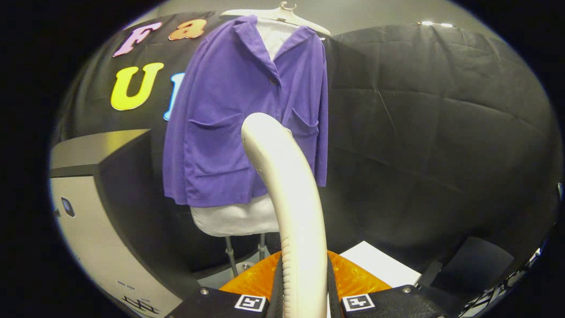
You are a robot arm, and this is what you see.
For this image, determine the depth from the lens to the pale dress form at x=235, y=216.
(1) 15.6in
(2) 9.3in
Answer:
1
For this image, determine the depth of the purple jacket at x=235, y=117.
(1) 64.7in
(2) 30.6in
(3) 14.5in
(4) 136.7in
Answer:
3
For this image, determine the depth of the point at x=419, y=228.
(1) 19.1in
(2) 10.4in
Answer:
1
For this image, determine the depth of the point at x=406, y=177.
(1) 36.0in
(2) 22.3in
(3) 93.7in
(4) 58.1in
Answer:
2
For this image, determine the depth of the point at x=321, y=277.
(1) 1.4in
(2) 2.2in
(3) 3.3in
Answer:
3
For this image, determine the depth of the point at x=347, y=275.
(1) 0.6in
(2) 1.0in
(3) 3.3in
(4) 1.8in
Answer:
3
